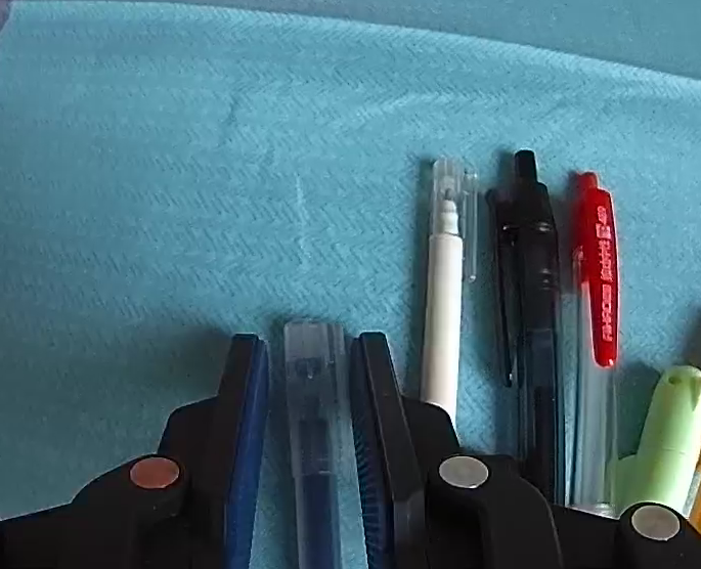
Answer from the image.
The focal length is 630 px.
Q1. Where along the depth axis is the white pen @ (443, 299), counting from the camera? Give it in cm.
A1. 13.2 cm

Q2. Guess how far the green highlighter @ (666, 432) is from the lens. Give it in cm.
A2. 11.5 cm

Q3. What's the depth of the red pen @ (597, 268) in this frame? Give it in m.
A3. 0.125 m

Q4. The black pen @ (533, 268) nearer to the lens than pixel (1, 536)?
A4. Nope

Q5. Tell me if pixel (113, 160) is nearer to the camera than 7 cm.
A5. Nope

